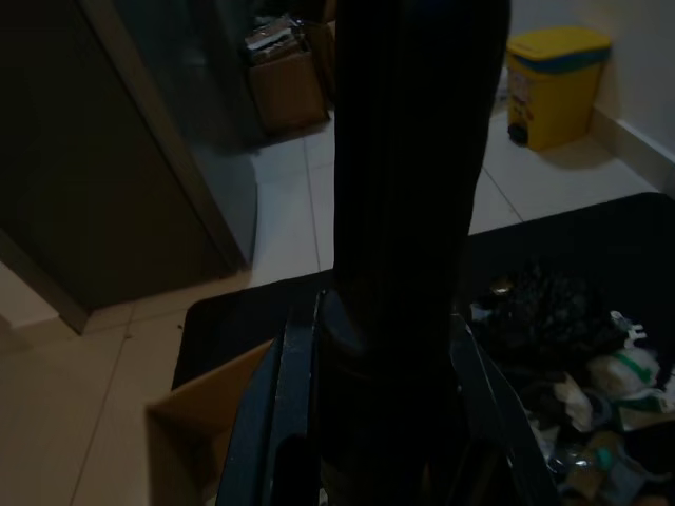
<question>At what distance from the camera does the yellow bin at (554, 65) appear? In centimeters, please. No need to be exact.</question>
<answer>99 centimeters</answer>
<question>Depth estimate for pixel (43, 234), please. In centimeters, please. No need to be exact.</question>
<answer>89 centimeters</answer>
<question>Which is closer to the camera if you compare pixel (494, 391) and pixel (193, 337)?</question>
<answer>pixel (494, 391)</answer>
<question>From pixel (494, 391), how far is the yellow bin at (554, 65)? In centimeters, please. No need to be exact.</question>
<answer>112 centimeters</answer>
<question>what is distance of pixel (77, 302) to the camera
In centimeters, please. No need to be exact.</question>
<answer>101 centimeters</answer>
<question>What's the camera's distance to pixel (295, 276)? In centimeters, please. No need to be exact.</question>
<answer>99 centimeters</answer>
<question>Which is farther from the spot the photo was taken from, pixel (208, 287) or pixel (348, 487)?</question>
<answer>pixel (208, 287)</answer>
